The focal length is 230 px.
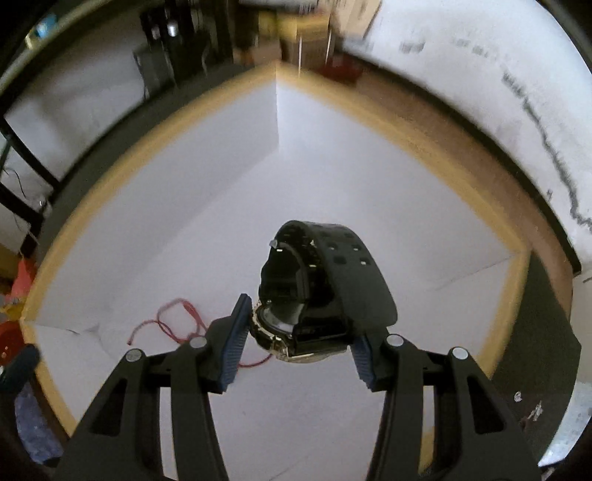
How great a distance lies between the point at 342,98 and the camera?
0.131m

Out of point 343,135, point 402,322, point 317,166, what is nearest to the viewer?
point 343,135

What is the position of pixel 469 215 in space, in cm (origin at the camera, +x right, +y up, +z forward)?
(11.4, 1.8, 11.8)

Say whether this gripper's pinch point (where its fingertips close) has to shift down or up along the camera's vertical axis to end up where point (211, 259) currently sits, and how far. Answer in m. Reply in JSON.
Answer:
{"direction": "up", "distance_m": 0.022}

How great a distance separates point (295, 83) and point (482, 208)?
16.1 cm

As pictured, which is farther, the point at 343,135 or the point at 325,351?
the point at 343,135

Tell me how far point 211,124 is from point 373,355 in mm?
182

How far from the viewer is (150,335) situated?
0.546 ft

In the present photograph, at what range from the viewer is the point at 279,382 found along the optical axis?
0.161 metres

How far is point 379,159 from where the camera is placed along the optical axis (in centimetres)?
14.8

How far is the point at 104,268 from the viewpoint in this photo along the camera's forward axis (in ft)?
0.474

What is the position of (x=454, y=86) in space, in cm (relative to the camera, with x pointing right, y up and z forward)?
(87.7, 87.2, 79.8)

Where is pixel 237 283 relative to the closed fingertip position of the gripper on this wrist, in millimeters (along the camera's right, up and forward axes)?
(-53, 1, 60)

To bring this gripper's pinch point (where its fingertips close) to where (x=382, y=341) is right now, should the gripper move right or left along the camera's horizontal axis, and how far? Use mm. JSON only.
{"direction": "right", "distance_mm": 32}

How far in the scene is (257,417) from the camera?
0.148m

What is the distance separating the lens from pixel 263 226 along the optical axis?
0.684ft

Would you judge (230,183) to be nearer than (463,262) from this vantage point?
No

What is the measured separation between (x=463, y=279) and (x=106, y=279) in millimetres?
319

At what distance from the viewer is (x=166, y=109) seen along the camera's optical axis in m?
0.280

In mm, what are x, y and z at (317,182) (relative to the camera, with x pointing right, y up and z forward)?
(20, 61, 225)

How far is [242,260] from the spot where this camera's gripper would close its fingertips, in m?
0.086

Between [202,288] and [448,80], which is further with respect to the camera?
[448,80]

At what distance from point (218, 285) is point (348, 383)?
5.57 inches

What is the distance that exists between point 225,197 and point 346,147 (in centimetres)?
12.7

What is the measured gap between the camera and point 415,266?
19.8 centimetres

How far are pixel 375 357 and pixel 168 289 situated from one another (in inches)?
7.31

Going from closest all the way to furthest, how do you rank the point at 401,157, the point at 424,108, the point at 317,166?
the point at 401,157 < the point at 317,166 < the point at 424,108
